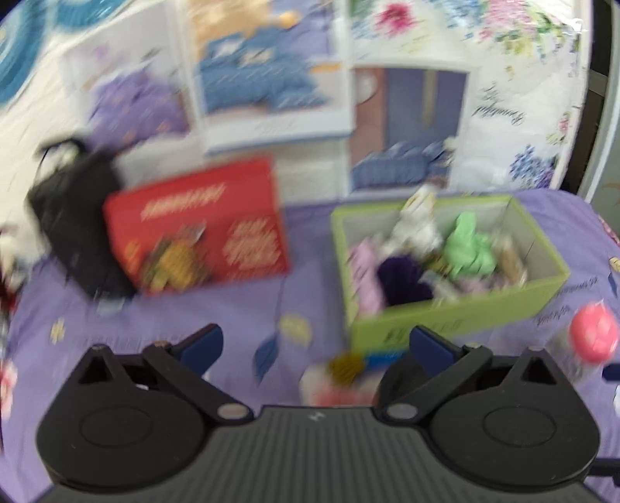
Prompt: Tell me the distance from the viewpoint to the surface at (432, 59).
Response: I'd estimate 11.3 in.

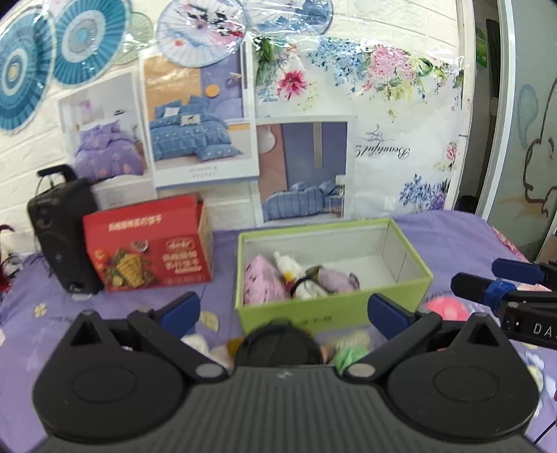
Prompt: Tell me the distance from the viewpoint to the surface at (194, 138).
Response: I'd estimate 16.7 in.

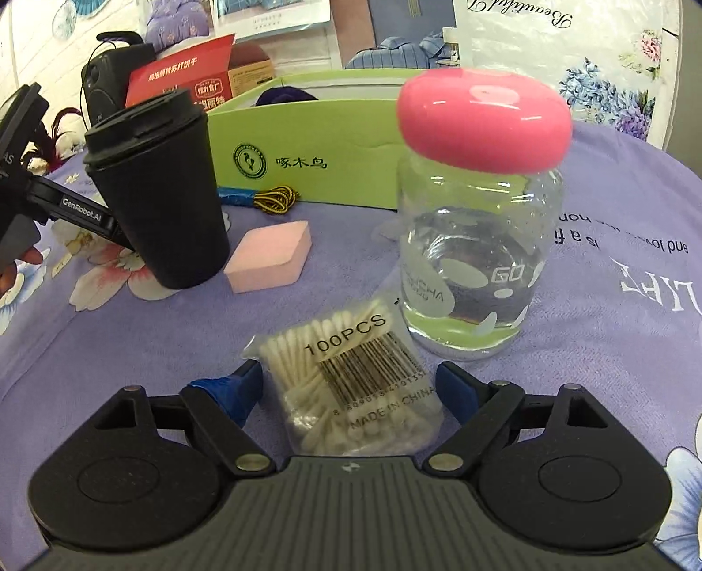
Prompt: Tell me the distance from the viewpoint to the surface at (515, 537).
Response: I'd estimate 1.4 in.

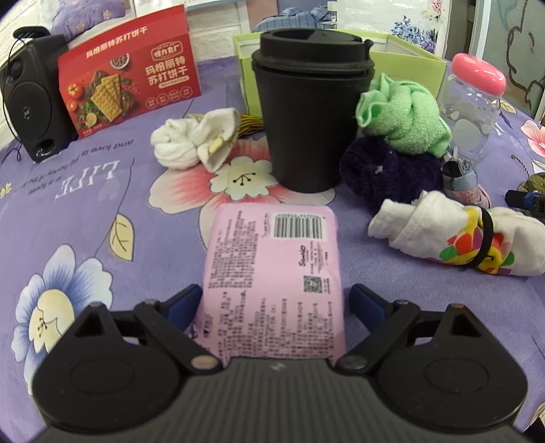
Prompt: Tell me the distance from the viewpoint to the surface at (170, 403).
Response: I'd estimate 1.6 in.

